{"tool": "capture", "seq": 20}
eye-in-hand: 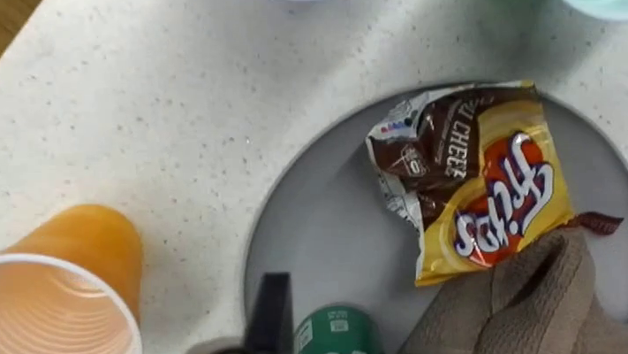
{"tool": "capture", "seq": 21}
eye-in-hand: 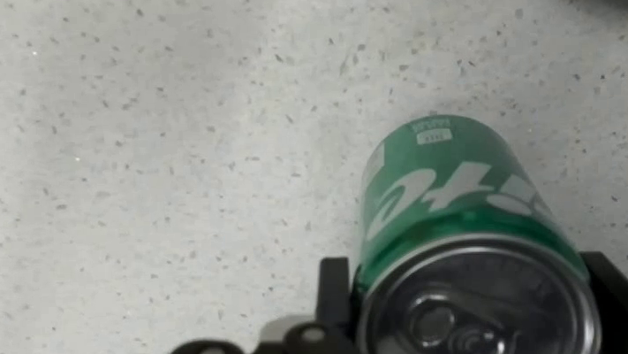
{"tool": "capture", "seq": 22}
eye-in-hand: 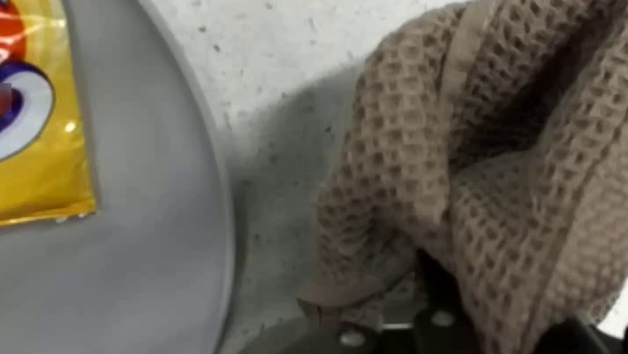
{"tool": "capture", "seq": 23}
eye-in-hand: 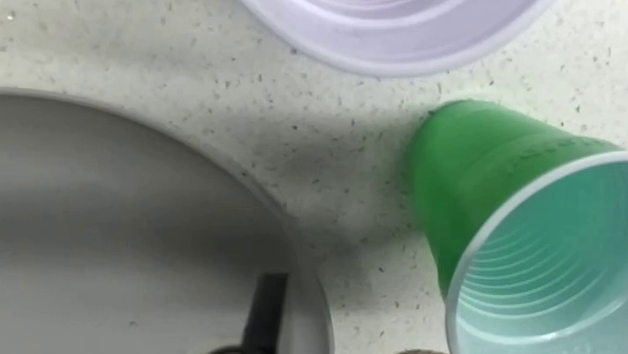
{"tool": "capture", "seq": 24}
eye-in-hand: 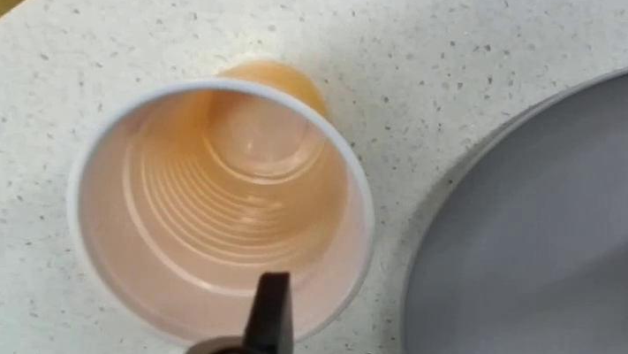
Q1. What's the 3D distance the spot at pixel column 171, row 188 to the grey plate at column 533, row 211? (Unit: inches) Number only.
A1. 6.8

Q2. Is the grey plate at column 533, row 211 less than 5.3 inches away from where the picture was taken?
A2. No

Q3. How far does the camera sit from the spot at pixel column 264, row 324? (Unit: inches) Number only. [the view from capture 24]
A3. 5.2

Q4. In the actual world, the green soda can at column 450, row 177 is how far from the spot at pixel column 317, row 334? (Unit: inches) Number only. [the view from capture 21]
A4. 2.8

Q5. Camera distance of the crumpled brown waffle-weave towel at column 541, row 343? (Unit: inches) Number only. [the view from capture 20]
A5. 13.8

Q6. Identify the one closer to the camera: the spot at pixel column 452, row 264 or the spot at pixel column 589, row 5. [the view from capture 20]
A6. spot at pixel column 589, row 5

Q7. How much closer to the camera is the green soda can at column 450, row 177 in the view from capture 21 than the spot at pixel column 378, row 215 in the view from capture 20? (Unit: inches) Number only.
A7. 8.7

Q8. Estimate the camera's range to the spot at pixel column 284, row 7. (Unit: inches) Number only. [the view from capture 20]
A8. 14.2

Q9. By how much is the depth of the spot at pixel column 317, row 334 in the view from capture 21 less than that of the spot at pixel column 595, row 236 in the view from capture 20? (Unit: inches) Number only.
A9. 11.4

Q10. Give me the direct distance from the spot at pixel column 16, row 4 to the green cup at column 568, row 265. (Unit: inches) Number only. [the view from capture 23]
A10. 9.0

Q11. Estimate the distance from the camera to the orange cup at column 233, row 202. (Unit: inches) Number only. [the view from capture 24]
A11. 11.4

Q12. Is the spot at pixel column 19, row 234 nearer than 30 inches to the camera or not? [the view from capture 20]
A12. Yes

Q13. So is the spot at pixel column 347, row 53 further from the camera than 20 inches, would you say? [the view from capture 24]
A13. No

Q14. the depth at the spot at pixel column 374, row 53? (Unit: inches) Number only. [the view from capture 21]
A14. 9.3

